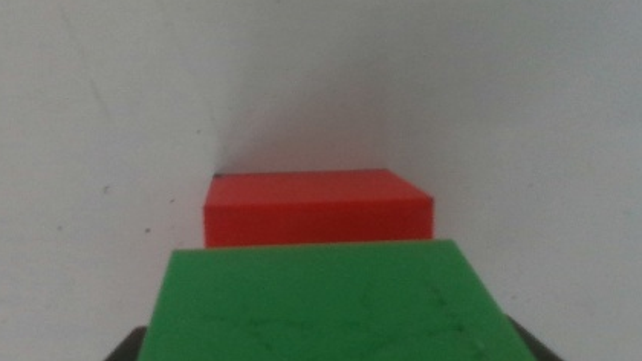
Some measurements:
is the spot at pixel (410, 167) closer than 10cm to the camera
no
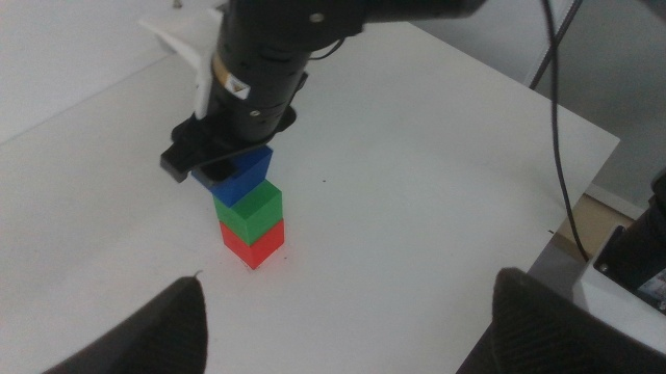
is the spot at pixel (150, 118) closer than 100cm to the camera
yes
